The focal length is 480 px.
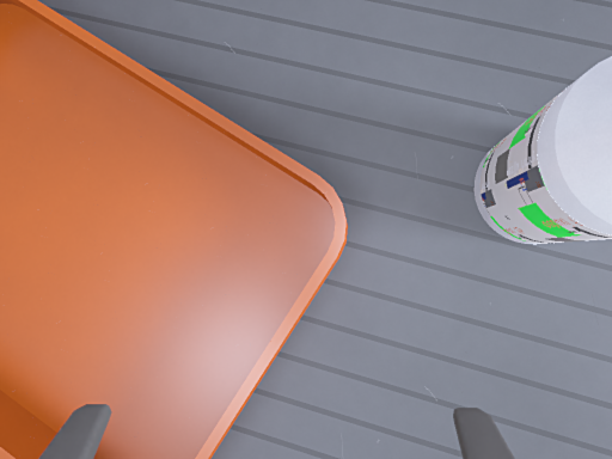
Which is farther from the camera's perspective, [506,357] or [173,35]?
[173,35]

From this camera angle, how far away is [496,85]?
30.3cm

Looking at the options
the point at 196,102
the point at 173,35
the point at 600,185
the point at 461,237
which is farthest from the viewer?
the point at 173,35

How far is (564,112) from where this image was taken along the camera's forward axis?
17.6 cm

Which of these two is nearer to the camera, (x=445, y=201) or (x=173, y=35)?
(x=445, y=201)

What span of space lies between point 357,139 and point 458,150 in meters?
0.064

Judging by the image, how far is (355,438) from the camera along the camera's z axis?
0.299 metres

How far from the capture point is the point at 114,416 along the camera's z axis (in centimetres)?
31.4

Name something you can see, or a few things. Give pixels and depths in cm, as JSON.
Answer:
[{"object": "tray", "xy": [140, 248], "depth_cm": 31.8}, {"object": "bottle", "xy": [555, 169], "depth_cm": 18.1}]

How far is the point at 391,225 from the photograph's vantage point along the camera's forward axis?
0.305 meters

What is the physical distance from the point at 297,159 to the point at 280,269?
7.3 centimetres

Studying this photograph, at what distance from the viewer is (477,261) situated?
298mm

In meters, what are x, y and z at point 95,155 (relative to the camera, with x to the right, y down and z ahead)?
(-0.144, -0.050, 0.326)

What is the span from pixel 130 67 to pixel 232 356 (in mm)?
188

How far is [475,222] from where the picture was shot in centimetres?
29.9

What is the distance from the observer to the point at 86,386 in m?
0.317

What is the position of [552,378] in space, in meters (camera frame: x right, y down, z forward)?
(0.149, 0.090, 0.289)

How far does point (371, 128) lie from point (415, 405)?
17.7cm
